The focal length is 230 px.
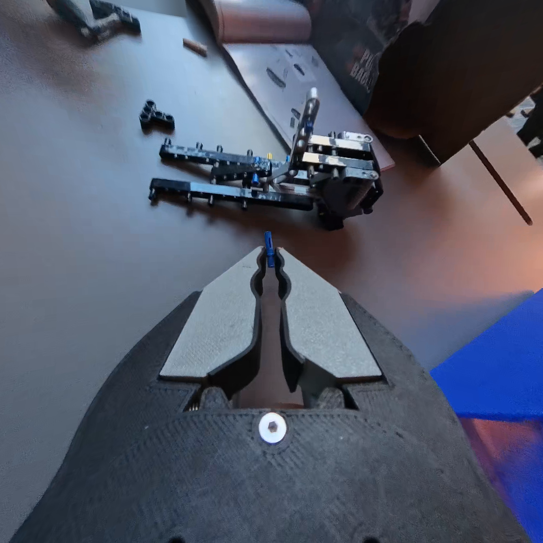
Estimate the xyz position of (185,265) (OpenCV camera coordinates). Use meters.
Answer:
(-0.058, -0.004, 0.155)

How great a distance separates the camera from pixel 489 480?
172 millimetres

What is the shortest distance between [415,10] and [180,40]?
21.8cm

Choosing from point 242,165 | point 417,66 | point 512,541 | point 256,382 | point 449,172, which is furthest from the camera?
point 449,172

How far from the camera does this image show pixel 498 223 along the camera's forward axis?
29.8 centimetres

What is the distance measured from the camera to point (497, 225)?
0.295m

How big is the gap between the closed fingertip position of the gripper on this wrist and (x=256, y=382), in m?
0.085

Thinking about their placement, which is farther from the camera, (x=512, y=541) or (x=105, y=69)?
(x=105, y=69)

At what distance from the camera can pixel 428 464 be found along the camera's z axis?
0.146ft

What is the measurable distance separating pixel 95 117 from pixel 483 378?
1.041 ft

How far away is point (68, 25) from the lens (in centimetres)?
18.9

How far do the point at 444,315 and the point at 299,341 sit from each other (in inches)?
8.20

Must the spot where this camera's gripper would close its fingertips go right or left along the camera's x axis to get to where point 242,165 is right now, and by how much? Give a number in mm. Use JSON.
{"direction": "left", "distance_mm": 22}

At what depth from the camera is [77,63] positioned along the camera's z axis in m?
0.180

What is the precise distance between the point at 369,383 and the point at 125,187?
0.607ft

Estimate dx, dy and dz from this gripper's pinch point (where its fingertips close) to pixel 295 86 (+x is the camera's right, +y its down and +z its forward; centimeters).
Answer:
(2.7, -19.1, 10.1)

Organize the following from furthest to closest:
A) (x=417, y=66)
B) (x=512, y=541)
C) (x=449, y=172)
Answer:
(x=449, y=172) > (x=417, y=66) > (x=512, y=541)

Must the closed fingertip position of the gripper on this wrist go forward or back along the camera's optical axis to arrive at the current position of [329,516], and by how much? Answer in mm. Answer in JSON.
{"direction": "back", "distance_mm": 114}

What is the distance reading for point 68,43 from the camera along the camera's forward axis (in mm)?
184

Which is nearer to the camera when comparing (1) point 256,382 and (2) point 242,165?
(1) point 256,382

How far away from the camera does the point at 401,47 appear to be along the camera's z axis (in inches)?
8.66

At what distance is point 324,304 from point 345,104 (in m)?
0.289

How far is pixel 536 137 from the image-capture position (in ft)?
5.116

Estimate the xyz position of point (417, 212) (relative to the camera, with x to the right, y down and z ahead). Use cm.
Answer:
(16.1, -6.5, 25.2)

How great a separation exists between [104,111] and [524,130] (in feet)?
7.946

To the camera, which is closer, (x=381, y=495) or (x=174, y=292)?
(x=381, y=495)

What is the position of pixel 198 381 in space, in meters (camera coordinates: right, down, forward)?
(-0.020, 0.030, 0.063)
